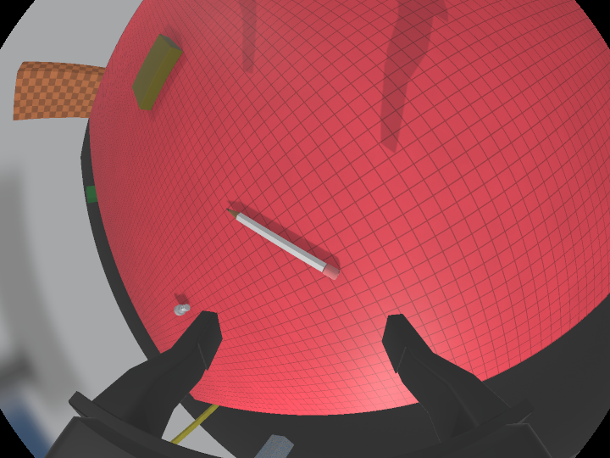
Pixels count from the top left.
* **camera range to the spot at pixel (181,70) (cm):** 19.7
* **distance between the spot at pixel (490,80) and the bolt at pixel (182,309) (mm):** 396
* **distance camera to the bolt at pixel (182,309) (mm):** 254
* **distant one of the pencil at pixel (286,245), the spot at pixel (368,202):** pencil at pixel (286,245)
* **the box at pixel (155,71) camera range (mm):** 192
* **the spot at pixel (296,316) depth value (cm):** 18.7
